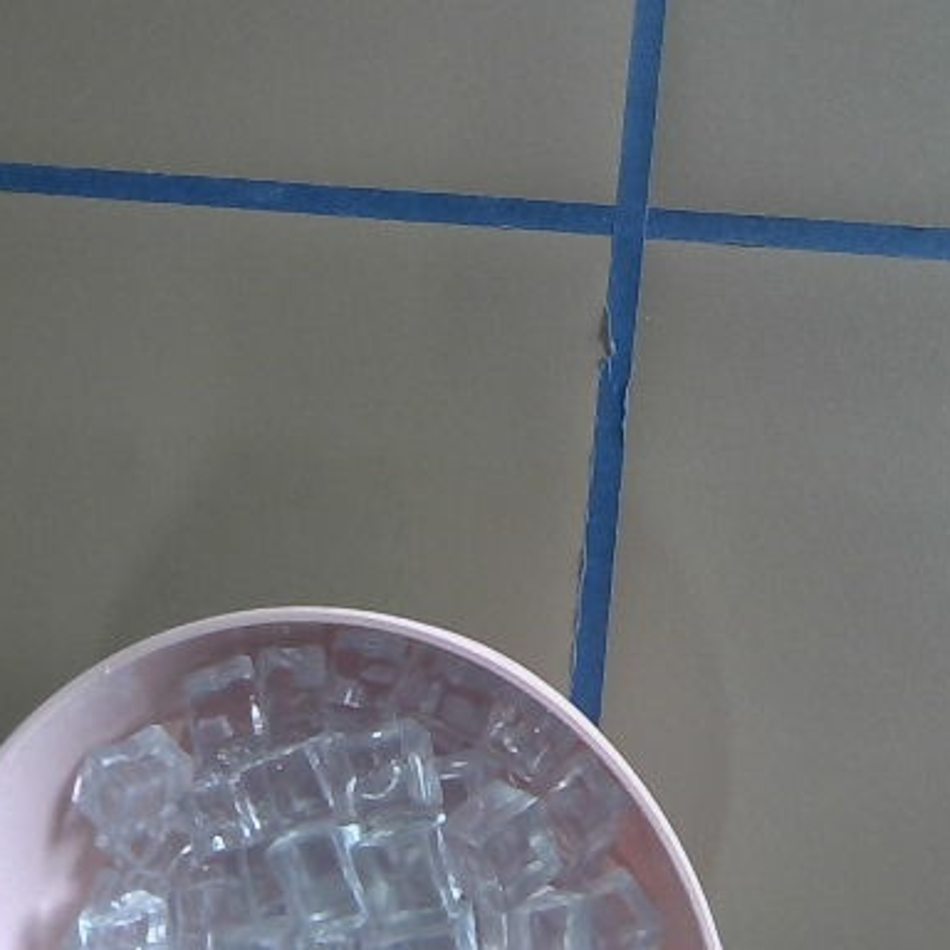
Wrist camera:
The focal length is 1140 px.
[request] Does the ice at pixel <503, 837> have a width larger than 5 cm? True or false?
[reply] false
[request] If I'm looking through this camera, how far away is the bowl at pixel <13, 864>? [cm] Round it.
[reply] approximately 31 cm
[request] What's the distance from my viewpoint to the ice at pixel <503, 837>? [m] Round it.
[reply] approximately 0.30 m
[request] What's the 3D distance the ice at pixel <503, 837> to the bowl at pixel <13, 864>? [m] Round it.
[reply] approximately 0.13 m
